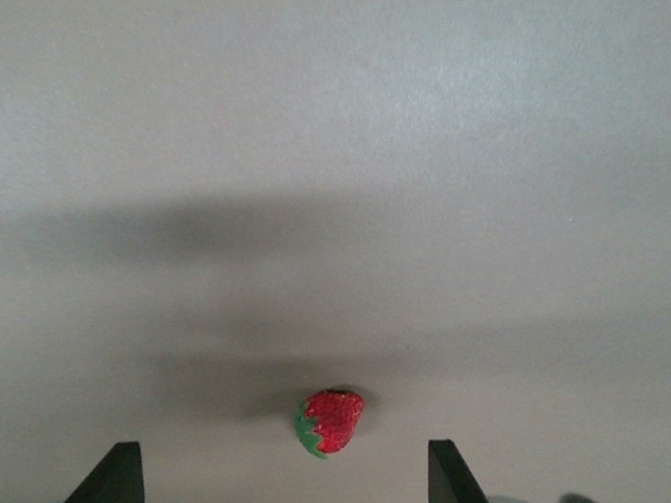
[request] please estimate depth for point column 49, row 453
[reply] I'd say 0.259 metres.
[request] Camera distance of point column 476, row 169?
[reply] That's 0.233 metres.
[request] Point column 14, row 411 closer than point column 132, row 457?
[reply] No.
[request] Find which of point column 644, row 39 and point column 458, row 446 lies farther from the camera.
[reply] The more distant is point column 458, row 446.
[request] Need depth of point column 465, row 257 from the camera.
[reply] Somewhere near 0.241 metres.
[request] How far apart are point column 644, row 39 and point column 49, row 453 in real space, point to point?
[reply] They're about 0.364 metres apart.
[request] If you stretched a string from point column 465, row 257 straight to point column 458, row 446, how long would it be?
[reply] Close to 0.104 metres.
